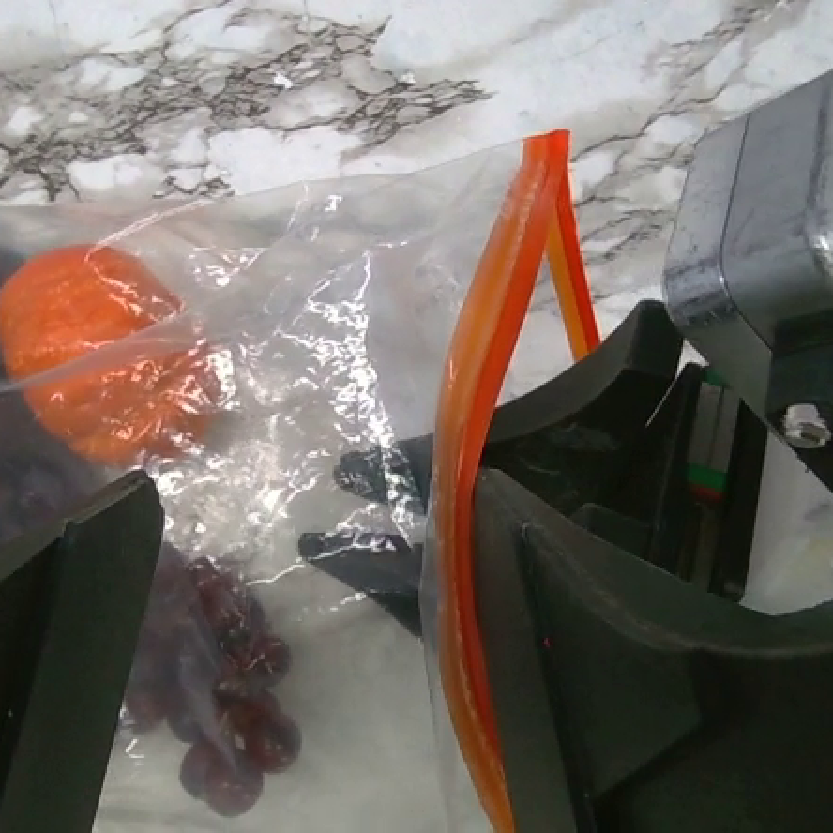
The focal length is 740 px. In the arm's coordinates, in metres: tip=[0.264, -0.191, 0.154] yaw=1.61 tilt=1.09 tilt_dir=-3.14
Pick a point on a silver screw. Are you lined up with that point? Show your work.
Silver screw: pixel (803, 428)
Spot straight below the gripper: (297, 517)
Gap right in the image ≈ 0.056 m
Gap up in the image ≈ 0.000 m
Image right, in the arm's axes = (cos(yaw), sin(yaw)) = (cos(1.61), sin(1.61)) = (-0.039, 0.999)
Image up, in the arm's axes = (-sin(yaw), cos(yaw)) = (-0.999, -0.039)
Move = gap right × image right + gap up × image up = 0.056 × (-0.039, 0.999) + 0.000 × (-0.999, -0.039) = (-0.002, 0.056) m
Goal = tip + move = (0.264, -0.191) + (-0.002, 0.056) = (0.262, -0.135) m
Length of the move = √((-0.002)² + 0.056²) = 0.056 m
Lined up (within 0.02 m)? 0.056 ≥ 0.02, so no
